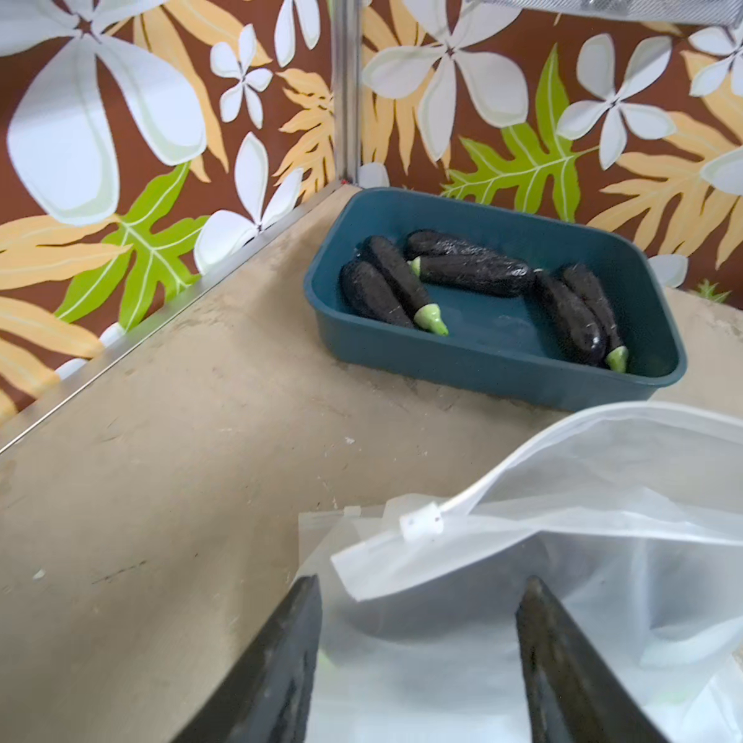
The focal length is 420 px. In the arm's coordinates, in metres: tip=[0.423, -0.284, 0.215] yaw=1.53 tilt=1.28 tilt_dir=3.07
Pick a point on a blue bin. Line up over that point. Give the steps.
Blue bin: pixel (512, 354)
Where the gripper would land: (390, 739)
Offset right in the picture: about 0.086 m
Offset up in the picture: about 0.223 m
Picture right, in the arm's axes = (cos(yaw), sin(yaw)) = (cos(1.53), sin(1.53)) = (0.041, 0.999)
Picture up, in the arm's axes = (-sin(yaw), cos(yaw)) = (-0.999, 0.041)
Move = offset right * picture right + offset up * picture up = 0.086 * (0.041, 0.999) + 0.223 * (-0.999, 0.041) = (-0.219, 0.095) m
Goal = tip + move = (0.423, -0.284) + (-0.219, 0.095) = (0.204, -0.189) m
Distance to move = sqrt((-0.219)^2 + 0.095^2) = 0.239 m
Lined up before moving (within 0.02 m)? 0.239 >= 0.02, so no
